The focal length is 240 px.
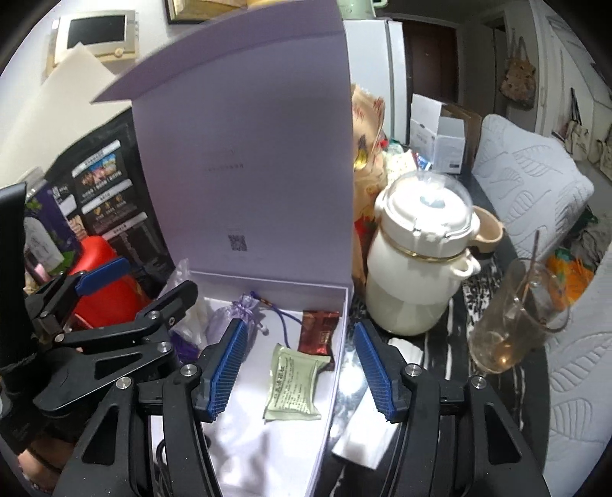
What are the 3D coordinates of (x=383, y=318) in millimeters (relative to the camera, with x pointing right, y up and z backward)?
(86, -59, -228)

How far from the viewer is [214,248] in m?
0.243

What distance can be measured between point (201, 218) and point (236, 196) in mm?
52

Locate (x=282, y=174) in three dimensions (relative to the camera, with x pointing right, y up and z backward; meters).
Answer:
(-0.015, 0.068, -0.178)

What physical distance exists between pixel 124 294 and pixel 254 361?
17.5cm

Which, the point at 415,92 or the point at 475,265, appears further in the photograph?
the point at 415,92

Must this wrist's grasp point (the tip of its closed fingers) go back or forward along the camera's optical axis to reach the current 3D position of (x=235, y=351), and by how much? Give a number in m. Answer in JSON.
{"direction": "back", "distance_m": 0.034}

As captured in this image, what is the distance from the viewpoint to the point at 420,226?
0.148 m

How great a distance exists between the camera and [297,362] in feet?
0.713

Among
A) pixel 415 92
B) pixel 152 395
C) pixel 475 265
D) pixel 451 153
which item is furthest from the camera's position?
pixel 415 92

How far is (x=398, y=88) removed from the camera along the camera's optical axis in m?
0.574

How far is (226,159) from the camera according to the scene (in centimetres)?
18.1

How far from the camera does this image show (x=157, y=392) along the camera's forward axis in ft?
0.203

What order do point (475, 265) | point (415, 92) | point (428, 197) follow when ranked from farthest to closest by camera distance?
point (415, 92)
point (475, 265)
point (428, 197)

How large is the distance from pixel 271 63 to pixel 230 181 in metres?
0.107

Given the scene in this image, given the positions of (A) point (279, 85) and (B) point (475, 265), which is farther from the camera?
(B) point (475, 265)

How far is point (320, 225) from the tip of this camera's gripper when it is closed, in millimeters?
97

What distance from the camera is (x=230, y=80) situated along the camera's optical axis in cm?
13.7

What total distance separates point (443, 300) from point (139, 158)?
35.7cm

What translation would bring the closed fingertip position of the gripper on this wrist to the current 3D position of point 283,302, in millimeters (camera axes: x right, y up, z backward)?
(-22, -11, -141)

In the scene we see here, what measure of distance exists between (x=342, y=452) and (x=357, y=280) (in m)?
0.172

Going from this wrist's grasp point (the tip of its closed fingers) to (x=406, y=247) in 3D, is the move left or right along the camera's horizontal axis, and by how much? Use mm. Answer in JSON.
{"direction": "right", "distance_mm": 78}

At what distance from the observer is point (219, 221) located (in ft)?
0.724

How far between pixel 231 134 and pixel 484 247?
0.306 meters

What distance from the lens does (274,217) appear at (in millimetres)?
204

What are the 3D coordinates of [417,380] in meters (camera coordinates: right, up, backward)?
(0.037, -0.038, -0.061)

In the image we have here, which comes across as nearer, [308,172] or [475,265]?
[308,172]
